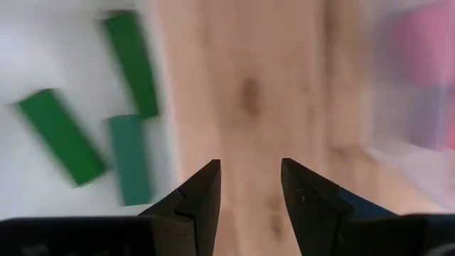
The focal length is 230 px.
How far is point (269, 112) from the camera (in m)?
0.199
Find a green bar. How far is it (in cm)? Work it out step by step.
Position in the image: (125, 125)
Edge pixels: (124, 115), (137, 204)
Size in the image = √((137 − 124)² + (204 − 115)²) = 90 px
True size ≈ 7.9 cm
Depth = focal length × true size / size in the image = 230 × 7.9 / 90 = 20.2 cm
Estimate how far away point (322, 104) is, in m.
0.203
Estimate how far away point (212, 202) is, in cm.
8.2
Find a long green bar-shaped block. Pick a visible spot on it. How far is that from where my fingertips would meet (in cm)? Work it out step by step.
Where the fingertips would meet: pixel (254, 167), depth ≈ 10.9 cm
Long green bar-shaped block: pixel (41, 107), depth ≈ 17.6 cm
Ahead = object depth − fingertip depth = 17.6 − 10.9 = 6.7 cm
Right of the fingertips ≈ -15.8 cm
Down from the fingertips ≈ -3.5 cm
Total distance = √(ahead² + right² + down²) = √(6.7² + (-15.8)² + (-3.5)²) = 17.5 cm
